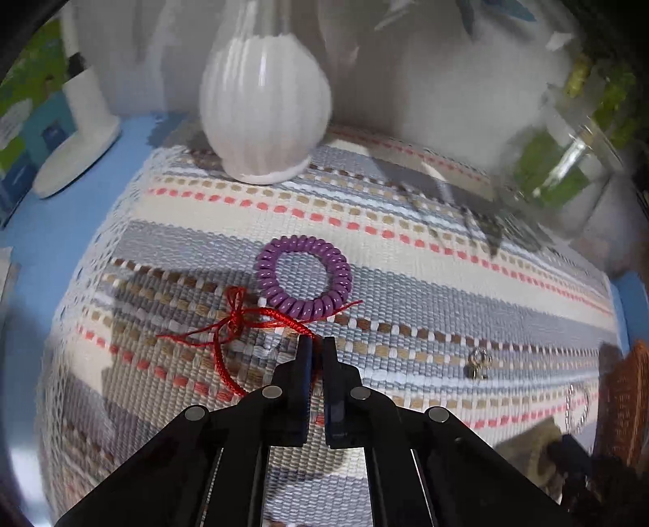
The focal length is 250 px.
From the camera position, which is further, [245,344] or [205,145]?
[205,145]

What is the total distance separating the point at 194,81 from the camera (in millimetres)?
199

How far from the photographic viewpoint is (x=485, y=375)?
0.430 feet

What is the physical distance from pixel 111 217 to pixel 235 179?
0.114 metres

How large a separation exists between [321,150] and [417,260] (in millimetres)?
132

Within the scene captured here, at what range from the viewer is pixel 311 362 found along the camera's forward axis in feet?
0.333

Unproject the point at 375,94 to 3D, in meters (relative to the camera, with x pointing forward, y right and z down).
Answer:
(0.202, 0.057, -0.187)

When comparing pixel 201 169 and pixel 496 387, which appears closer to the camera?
pixel 496 387

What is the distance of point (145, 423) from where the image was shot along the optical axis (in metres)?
0.094

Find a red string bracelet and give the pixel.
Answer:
(239, 320)

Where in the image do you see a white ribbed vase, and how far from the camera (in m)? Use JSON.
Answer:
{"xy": [264, 110], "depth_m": 0.116}

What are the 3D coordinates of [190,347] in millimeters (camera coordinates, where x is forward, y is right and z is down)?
(119, -69, 38)

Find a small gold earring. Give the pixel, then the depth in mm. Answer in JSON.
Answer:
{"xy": [477, 363], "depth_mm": 134}

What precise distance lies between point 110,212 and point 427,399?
10.70 inches

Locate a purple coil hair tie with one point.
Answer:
(304, 310)

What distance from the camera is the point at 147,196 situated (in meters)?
0.163

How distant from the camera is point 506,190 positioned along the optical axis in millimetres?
185

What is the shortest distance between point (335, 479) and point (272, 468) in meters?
0.033

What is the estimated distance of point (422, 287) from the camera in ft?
0.509

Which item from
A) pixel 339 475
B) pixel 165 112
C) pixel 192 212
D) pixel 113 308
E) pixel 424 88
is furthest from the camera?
pixel 165 112

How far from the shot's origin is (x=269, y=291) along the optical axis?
5.38 inches

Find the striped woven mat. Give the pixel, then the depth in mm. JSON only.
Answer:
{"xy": [426, 227], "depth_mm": 181}
